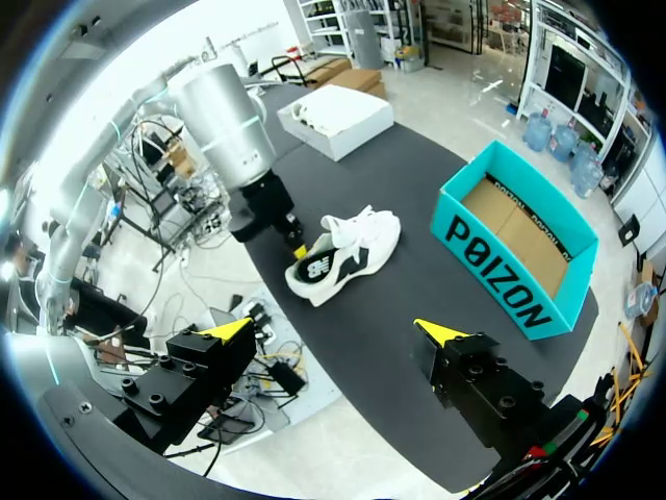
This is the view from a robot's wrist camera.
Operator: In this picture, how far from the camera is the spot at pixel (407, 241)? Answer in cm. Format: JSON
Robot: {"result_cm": 52.5}
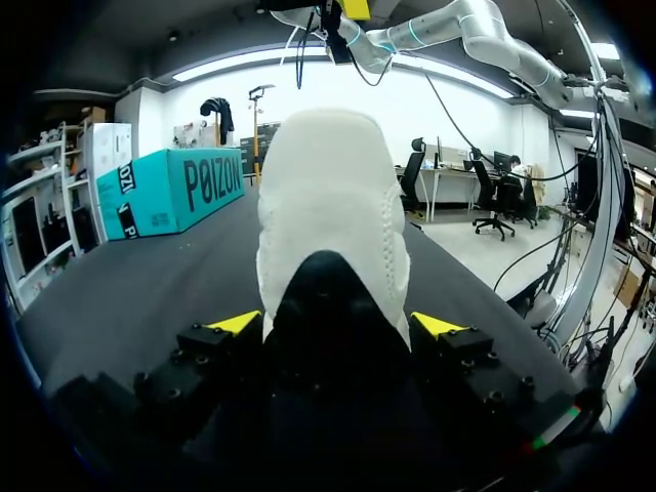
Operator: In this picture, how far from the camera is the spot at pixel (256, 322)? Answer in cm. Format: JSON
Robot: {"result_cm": 9.3}
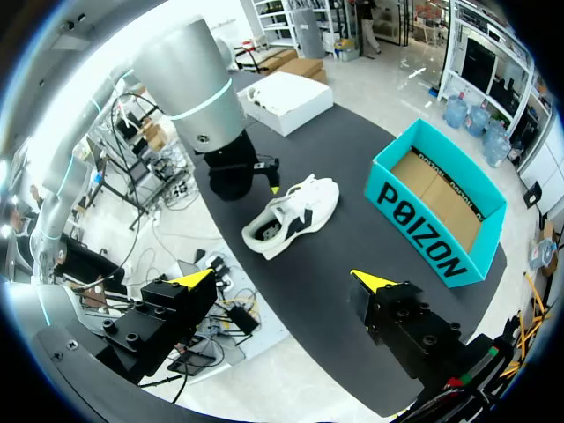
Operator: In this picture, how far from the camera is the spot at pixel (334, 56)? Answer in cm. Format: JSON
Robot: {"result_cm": 255.9}
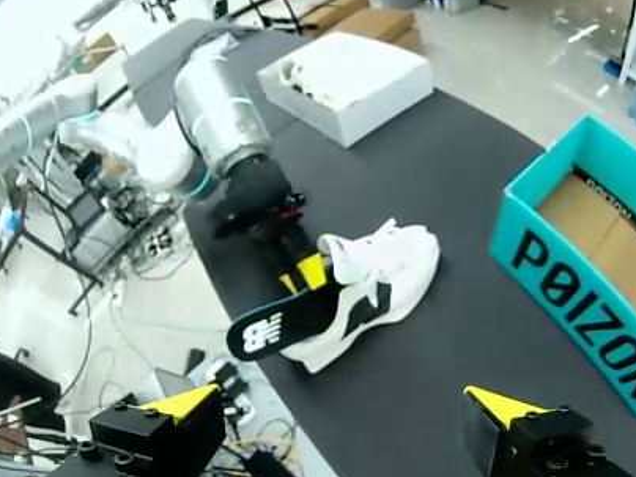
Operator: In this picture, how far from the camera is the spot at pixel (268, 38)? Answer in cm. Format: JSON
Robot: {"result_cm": 127.7}
